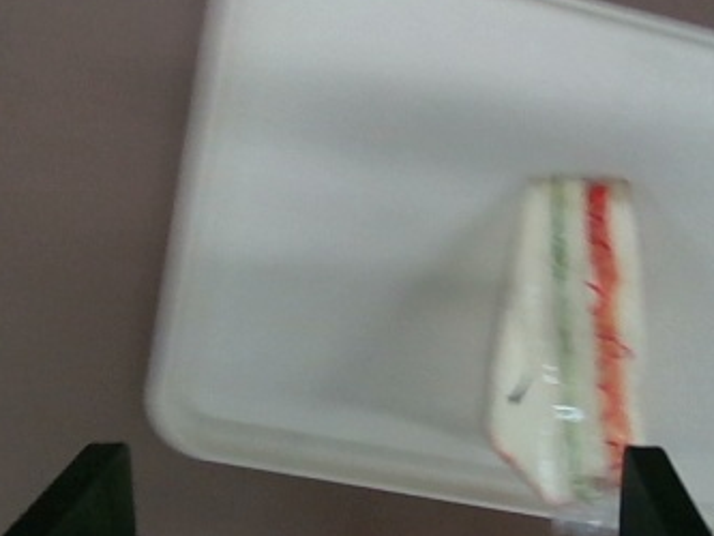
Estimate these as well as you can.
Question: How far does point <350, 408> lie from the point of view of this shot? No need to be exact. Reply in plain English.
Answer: Point <350, 408> sits 17 inches from the camera.

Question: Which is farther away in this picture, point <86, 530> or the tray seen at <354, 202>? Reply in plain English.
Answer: Of point <86, 530> and the tray seen at <354, 202>, the one farther from the camera is the tray seen at <354, 202>.

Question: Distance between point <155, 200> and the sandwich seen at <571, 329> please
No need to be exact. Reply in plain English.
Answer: In the real scene, point <155, 200> and the sandwich seen at <571, 329> are separated by 8 inches, point to point.

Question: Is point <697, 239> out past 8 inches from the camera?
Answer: Yep.

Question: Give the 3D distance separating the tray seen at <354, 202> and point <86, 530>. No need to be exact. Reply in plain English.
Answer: A string stretched from the tray seen at <354, 202> to point <86, 530> would measure 11 inches.

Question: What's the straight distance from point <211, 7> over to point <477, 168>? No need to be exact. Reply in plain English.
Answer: Point <211, 7> and point <477, 168> are 5 inches apart.

